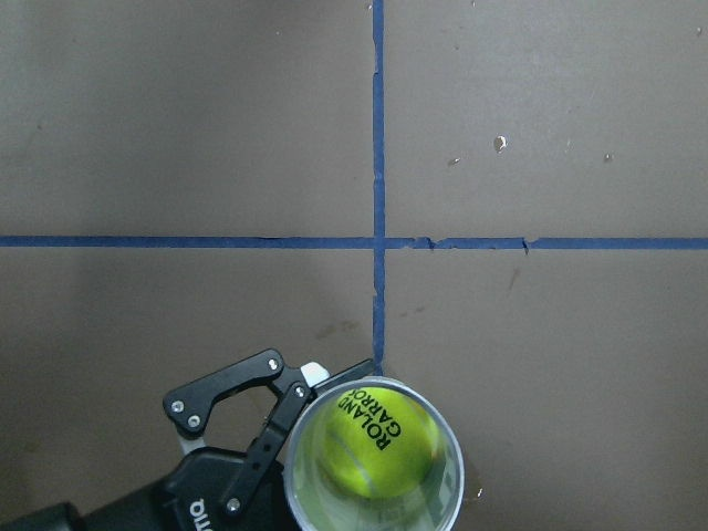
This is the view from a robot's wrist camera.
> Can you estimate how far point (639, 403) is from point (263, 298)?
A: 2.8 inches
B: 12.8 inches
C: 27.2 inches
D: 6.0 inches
B
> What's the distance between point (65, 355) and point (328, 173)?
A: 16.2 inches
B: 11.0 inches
B
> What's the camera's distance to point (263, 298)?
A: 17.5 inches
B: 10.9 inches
A
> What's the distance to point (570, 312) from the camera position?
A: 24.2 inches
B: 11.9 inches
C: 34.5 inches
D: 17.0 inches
D
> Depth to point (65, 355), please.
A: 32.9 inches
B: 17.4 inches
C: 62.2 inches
B
